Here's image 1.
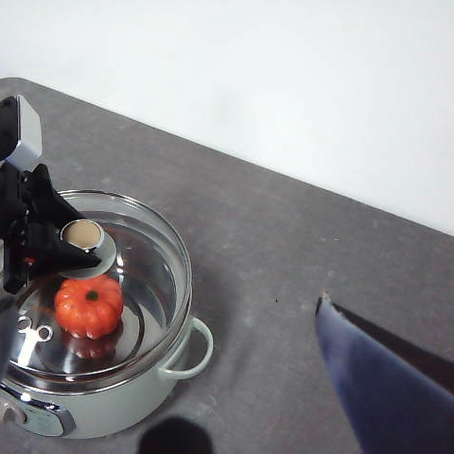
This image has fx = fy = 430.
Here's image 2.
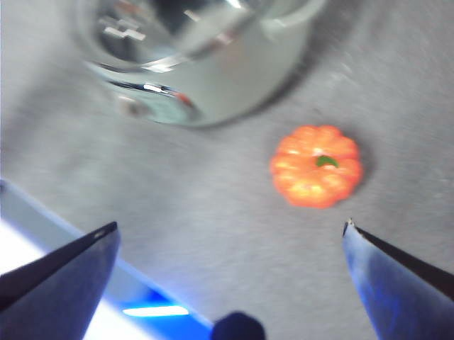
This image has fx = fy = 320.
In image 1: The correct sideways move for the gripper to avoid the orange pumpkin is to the right.
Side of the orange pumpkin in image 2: right.
